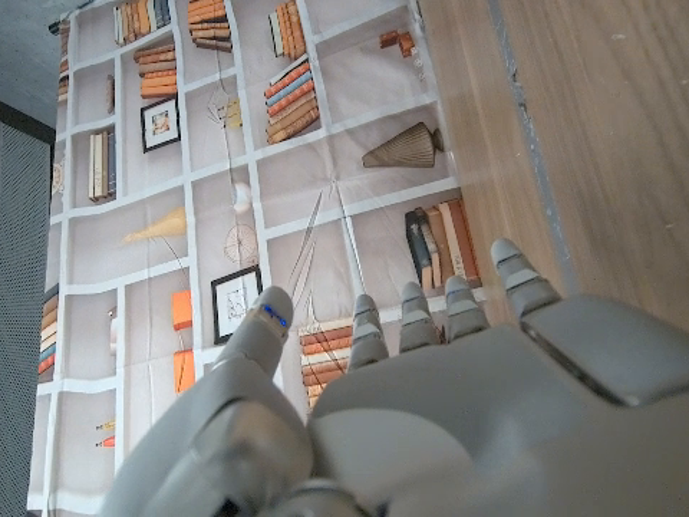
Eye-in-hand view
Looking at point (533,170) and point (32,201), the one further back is point (32,201).
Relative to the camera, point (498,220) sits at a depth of 14.2 inches.
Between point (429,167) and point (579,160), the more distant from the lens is point (429,167).
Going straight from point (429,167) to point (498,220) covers 7.9 inches.
